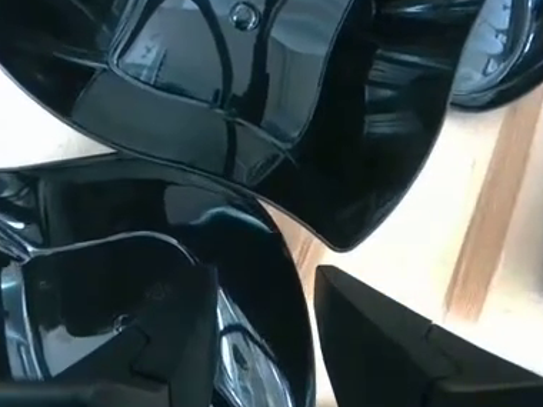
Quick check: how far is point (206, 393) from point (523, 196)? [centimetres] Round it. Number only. 12
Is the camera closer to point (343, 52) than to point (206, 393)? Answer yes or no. No.
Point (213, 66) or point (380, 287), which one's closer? point (213, 66)
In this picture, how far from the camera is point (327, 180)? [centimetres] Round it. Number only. 12
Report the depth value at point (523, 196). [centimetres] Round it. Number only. 16
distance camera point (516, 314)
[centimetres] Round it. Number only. 16
